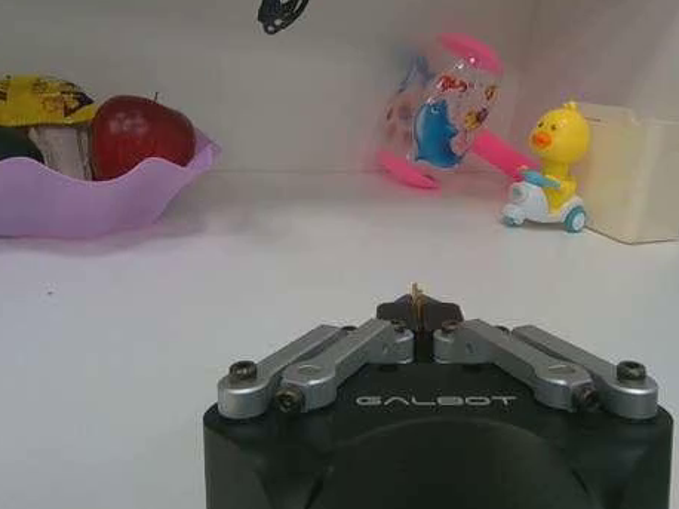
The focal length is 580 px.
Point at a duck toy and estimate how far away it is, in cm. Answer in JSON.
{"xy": [544, 198], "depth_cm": 56.5}
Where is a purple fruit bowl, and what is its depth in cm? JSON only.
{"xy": [11, 198], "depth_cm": 33.3}
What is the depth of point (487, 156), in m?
0.729
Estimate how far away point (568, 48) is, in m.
0.742
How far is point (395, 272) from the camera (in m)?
0.413
